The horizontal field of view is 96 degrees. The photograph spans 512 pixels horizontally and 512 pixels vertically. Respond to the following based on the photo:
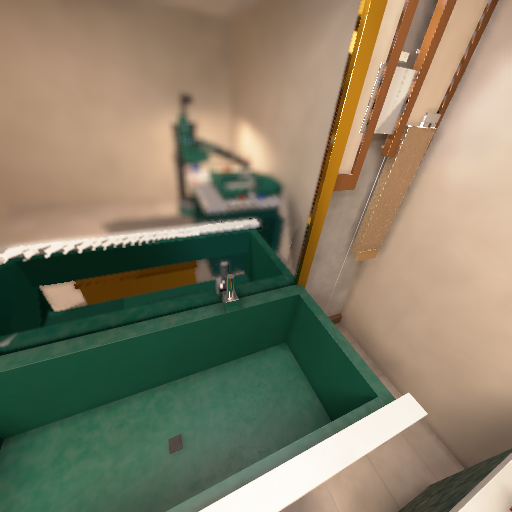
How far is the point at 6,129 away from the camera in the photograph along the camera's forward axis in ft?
1.904

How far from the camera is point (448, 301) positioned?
49.31 inches

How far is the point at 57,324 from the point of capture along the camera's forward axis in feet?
3.096

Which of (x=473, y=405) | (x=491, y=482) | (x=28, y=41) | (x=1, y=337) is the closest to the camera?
(x=28, y=41)

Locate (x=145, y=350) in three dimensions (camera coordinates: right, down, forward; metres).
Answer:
(-0.536, 0.458, 1.103)

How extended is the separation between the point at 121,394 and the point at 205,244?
37.86 inches

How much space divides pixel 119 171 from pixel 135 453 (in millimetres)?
1249

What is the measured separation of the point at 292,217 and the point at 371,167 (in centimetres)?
56.2

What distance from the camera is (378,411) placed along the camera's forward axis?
2.706 ft

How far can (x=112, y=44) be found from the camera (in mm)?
570

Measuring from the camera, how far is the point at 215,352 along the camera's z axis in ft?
4.417

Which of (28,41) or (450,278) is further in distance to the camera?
(450,278)

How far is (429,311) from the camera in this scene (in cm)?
135.5

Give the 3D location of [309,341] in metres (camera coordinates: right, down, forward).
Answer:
(0.311, 0.498, 1.324)

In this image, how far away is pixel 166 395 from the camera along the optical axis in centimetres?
127.6

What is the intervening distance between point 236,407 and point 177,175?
4.012 ft

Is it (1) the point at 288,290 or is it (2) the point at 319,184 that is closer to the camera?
(2) the point at 319,184

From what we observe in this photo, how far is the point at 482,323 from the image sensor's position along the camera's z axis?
1129 millimetres

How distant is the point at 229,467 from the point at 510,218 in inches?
65.86

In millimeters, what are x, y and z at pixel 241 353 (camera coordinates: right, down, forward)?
(-94, 630, 1469)

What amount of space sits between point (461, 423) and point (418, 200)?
129.2 centimetres

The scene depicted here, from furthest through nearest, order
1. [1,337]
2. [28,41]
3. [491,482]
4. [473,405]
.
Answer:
[473,405]
[1,337]
[491,482]
[28,41]

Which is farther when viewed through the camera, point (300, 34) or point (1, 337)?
point (1, 337)
